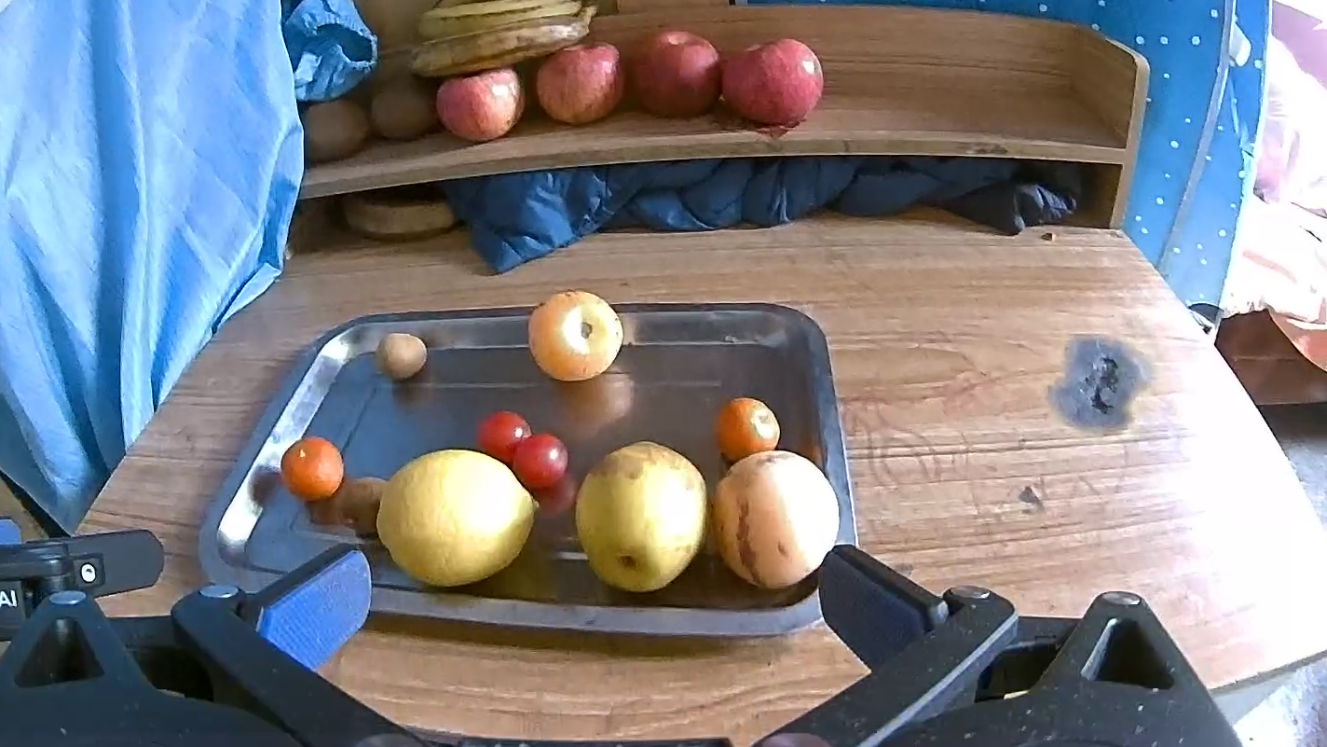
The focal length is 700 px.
Where should a highlight box go to cover the speckled yellow fruit at (x=454, y=513), right or left?
Left.

Scanning this photo from top to bottom, which of the speckled yellow fruit at (x=454, y=513) or the round tan fruit at (x=573, y=332) do you reach last?
The speckled yellow fruit.

